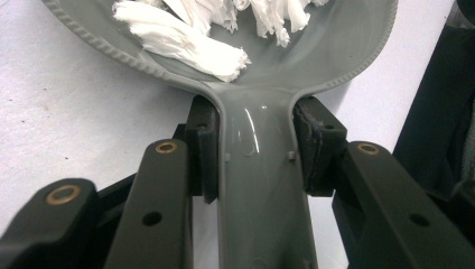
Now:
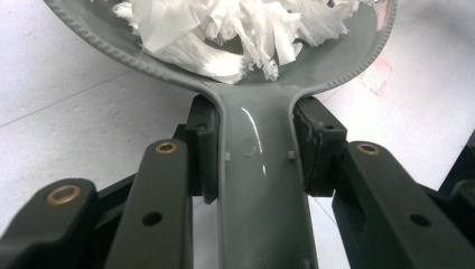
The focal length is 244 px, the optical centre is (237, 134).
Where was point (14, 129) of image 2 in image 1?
out of view
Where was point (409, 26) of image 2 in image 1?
out of view
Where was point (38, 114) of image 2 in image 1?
out of view
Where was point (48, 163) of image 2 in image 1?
out of view
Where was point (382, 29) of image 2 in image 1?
out of view
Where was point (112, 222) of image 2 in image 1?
on the gripper
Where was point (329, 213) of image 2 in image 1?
hidden
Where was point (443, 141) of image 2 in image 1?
[424, 16]
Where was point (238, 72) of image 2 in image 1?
moved
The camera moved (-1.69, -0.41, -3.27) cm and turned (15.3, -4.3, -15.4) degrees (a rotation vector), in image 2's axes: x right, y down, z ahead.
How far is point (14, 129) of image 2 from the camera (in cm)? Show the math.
In image 1: out of view, so can't triangulate
Estimated depth ≈ 12.3 cm
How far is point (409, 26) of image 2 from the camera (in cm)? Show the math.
In image 1: out of view, so can't triangulate
Estimated depth ≈ 26.5 cm
